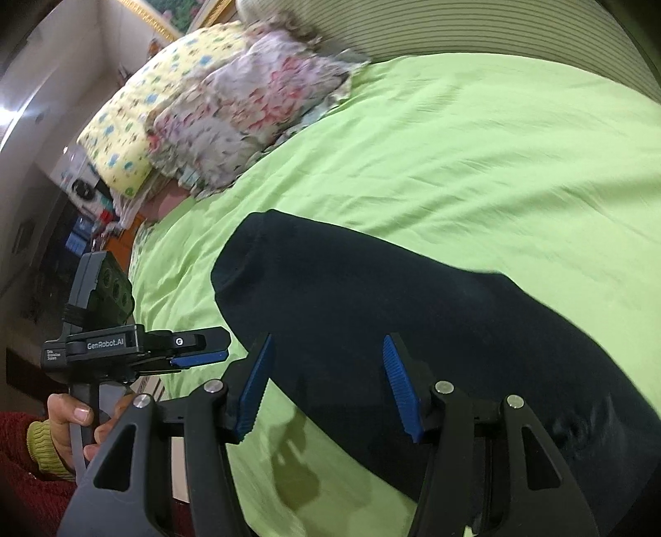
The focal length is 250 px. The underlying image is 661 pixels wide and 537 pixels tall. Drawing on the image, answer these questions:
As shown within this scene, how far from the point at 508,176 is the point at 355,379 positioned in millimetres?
208

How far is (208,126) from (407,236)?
0.42m

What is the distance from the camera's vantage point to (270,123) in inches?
16.07

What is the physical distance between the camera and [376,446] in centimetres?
13.8

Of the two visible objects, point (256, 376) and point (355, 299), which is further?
point (355, 299)

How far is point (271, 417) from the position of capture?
0.18 m

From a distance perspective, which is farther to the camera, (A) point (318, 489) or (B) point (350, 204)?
(B) point (350, 204)

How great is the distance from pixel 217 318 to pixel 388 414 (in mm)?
223

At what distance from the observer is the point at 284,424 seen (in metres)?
0.18

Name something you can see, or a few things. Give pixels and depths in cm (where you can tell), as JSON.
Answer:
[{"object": "floral pillow", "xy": [256, 103], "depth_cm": 38.4}, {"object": "yellow pillow", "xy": [136, 124], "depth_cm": 35.4}, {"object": "red sleeve", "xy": [25, 488]}]

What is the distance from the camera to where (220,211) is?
16.21 inches

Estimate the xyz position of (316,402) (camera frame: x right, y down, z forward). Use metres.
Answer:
(-0.009, 0.096, 0.171)

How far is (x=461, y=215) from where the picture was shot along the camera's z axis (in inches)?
7.33

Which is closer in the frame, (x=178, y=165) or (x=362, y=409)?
(x=362, y=409)

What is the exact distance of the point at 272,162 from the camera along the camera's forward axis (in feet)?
1.28

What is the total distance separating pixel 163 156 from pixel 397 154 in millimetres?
451

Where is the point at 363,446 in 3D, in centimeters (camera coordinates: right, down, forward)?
(2.4, 11.7, 14.2)

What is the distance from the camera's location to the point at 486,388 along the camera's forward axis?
12.1 centimetres
